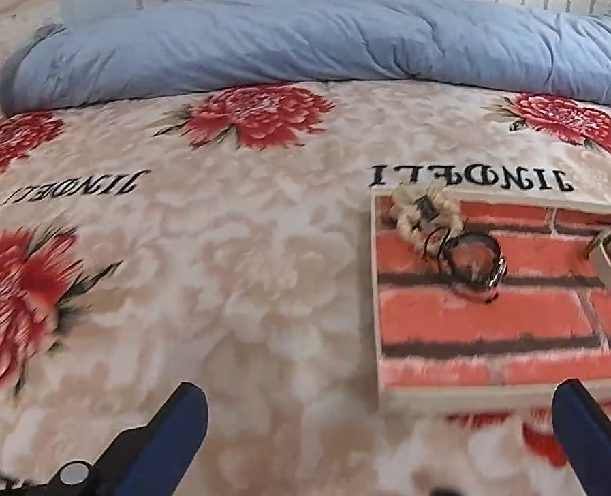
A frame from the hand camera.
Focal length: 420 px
Seen from the camera, of the tray seen at x=378, y=312 and the bedspread seen at x=242, y=257 the further one is the bedspread.
The depth of the spot at pixel x=165, y=275 is 40 cm.
Seen from the camera, the spot at pixel x=237, y=47 lies at a depth of 75 cm.
The depth at the spot at pixel x=255, y=19 is 77 cm.
